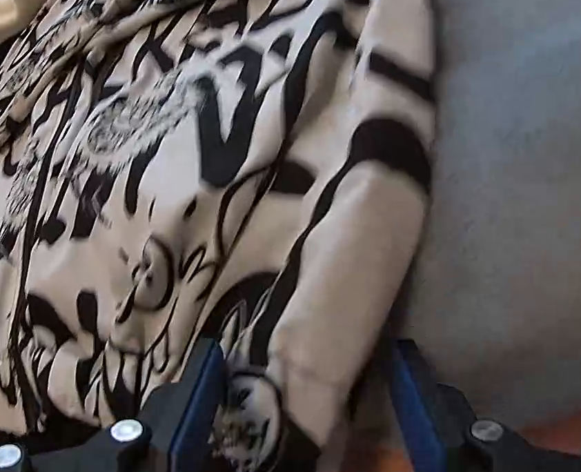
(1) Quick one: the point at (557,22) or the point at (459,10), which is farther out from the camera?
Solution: Looks like the point at (459,10).
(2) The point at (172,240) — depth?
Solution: Roughly 146 mm from the viewpoint.
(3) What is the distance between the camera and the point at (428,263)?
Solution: Looks like 124 mm.
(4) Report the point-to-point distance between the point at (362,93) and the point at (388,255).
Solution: It's about 55 mm.
